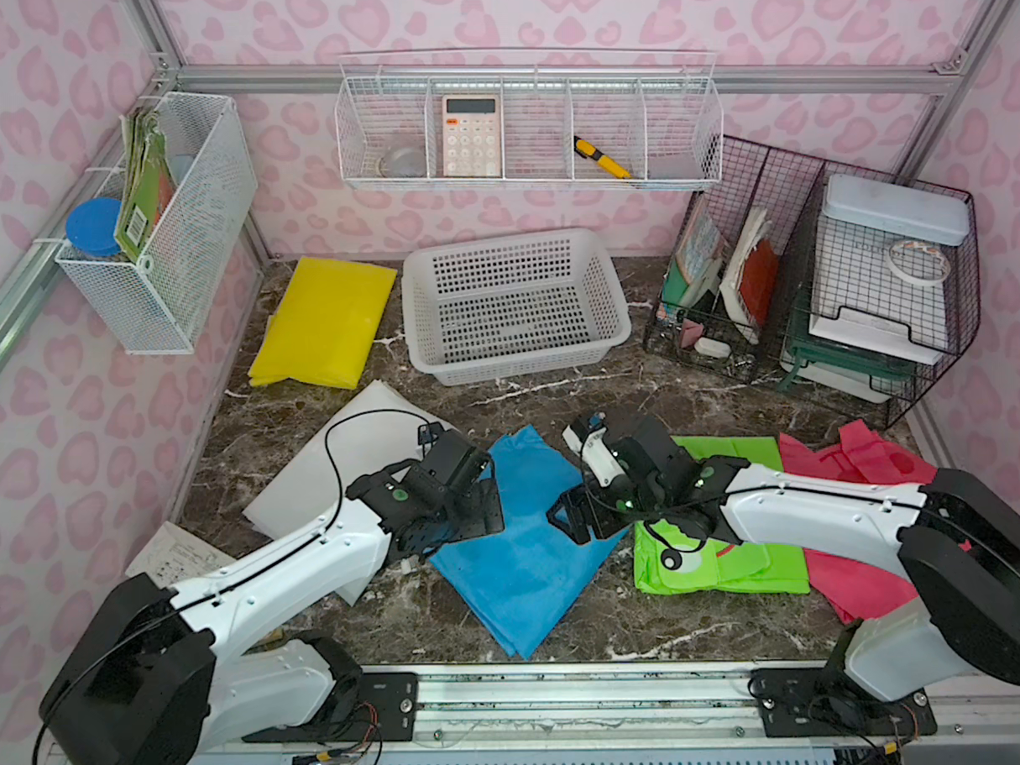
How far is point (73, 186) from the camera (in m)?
0.77
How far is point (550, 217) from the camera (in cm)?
121.4
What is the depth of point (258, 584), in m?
0.48
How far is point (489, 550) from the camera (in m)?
0.84
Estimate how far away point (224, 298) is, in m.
1.16
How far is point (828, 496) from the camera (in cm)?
54.2
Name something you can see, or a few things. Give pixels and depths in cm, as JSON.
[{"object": "yellow folded raincoat", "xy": [324, 325], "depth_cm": 112.3}, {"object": "pink calculator", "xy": [471, 125], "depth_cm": 95.3}, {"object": "green zip pouch", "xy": [798, 349], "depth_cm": 95.9}, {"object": "blue round lid", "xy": [94, 217], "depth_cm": 66.7}, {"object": "black wire desk organizer", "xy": [856, 290], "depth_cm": 89.8}, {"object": "white flat box", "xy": [881, 297], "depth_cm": 89.0}]
